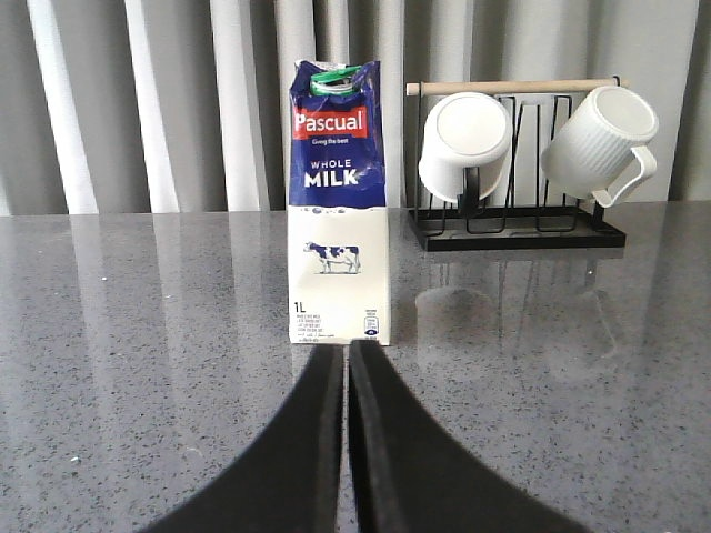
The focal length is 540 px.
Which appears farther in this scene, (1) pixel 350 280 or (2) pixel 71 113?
(2) pixel 71 113

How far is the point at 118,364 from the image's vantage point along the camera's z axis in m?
0.390

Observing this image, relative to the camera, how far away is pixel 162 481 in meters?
0.282

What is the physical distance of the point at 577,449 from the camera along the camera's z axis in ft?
0.985

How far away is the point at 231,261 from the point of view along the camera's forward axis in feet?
1.924

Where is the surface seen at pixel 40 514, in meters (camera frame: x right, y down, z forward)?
(-0.152, 0.131, 0.263)

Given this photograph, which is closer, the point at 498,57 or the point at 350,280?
the point at 350,280

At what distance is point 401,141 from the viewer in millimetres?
769

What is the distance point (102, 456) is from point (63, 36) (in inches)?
23.57

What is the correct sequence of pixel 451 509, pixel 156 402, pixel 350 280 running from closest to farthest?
pixel 451 509 < pixel 156 402 < pixel 350 280

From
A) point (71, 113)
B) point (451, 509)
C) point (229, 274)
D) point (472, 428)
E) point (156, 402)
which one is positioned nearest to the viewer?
point (451, 509)

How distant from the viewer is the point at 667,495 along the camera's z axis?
0.268 meters

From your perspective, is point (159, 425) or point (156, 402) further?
point (156, 402)

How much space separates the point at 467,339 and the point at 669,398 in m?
0.135

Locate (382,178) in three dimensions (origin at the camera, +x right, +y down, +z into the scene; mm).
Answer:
(18, -43, 371)

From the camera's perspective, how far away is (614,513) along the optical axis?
26.0 centimetres

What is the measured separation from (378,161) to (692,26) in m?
0.609

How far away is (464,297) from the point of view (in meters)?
0.493

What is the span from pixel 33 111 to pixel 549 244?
0.709m

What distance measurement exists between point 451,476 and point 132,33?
763mm

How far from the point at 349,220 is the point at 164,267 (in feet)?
0.935

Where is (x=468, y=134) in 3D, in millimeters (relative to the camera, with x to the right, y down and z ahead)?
(113, -108, 550)

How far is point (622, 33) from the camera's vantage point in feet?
2.443
